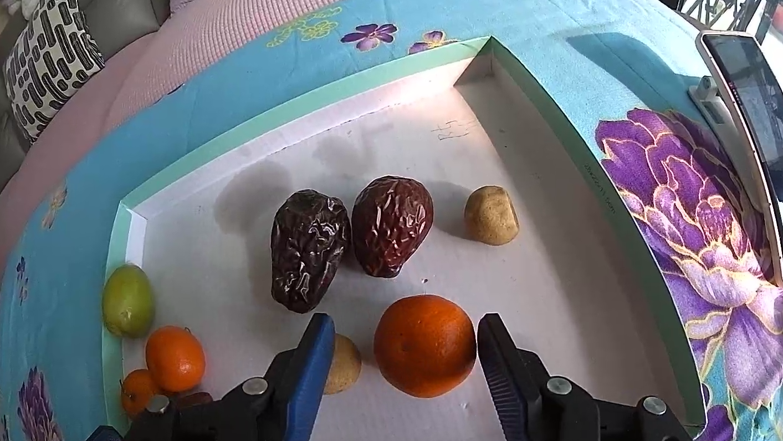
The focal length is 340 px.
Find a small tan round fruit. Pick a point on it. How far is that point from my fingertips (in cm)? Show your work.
Where the fingertips would meet: pixel (406, 328), depth: about 12.9 cm
Small tan round fruit: pixel (489, 214), depth: about 13.7 cm
Forward = object depth - fingertip depth = 13.7 - 12.9 = 0.8 cm
Right of the fingertips: about 3.4 cm
Down from the fingertips: about -4.5 cm
Distance = sqrt(forward^2 + right^2 + down^2) = sqrt(0.8^2 + 3.4^2 + (-4.5)^2) = 5.7 cm
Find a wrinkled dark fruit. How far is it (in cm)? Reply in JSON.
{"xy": [311, 227], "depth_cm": 14.1}
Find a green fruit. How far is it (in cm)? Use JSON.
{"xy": [129, 304], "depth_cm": 15.0}
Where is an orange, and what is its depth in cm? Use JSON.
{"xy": [425, 339], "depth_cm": 10.9}
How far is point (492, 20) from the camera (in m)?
0.230
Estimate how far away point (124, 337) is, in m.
0.151
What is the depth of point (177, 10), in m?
0.480
